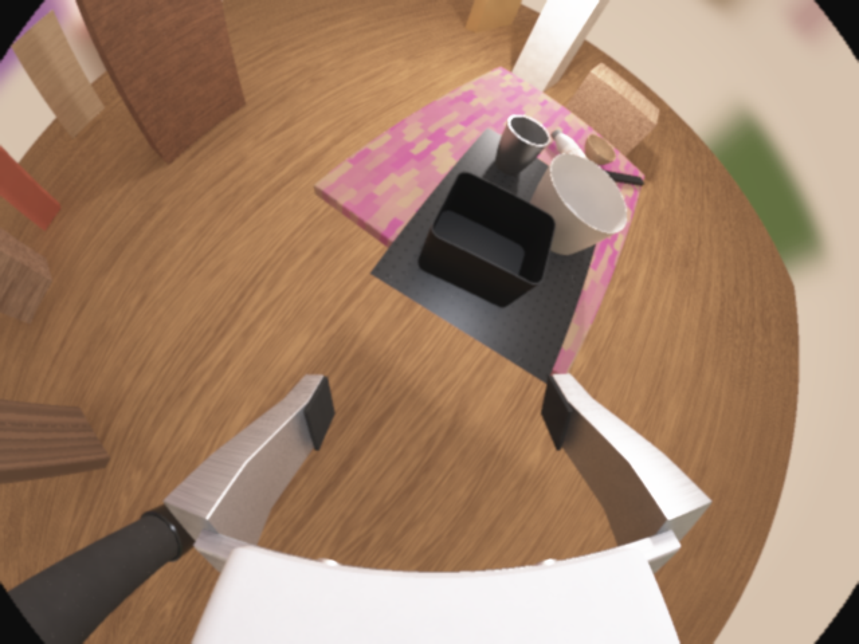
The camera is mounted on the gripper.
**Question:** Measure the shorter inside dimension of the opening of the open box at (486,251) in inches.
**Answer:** approx. 5 in

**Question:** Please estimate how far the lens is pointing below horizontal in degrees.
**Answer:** approx. 72°

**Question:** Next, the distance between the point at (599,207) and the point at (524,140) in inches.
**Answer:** approx. 8 in

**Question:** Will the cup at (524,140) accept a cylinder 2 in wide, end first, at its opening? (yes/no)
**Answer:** yes

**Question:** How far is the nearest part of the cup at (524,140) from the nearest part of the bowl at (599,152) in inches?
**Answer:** approx. 8 in

